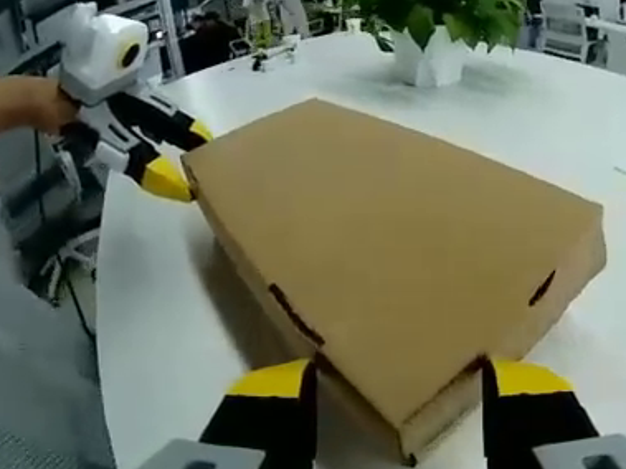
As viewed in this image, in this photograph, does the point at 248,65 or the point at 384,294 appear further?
the point at 248,65

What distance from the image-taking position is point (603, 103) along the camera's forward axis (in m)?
0.445

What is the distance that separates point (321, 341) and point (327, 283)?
0.086 ft

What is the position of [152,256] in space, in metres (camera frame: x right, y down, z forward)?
(-0.178, 0.026, 0.354)

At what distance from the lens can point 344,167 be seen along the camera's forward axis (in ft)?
0.681

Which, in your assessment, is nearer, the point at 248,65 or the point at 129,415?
the point at 129,415

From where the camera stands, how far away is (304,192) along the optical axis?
0.643 feet

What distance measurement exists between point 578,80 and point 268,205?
0.790 metres

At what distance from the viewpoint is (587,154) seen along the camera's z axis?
0.330 m

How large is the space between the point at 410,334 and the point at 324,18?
19.159 ft

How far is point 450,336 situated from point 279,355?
149 millimetres

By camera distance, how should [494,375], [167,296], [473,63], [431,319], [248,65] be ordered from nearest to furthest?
[494,375] < [431,319] < [167,296] < [473,63] < [248,65]

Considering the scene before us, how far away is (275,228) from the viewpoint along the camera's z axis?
0.582 feet

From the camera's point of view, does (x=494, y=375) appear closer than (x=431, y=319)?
Yes

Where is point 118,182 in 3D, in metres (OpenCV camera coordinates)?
(-0.360, -0.084, 0.557)

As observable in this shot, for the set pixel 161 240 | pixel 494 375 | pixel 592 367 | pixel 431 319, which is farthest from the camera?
pixel 161 240

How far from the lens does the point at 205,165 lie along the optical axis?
0.865 ft

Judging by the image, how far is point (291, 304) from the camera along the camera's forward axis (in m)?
0.137

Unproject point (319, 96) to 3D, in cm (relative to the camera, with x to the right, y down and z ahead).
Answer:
(0.5, -28.0, 67.5)

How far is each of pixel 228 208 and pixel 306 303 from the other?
0.093m

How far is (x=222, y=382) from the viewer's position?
0.220 meters

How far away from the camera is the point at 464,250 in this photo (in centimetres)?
13.2

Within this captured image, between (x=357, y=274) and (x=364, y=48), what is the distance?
3.790ft
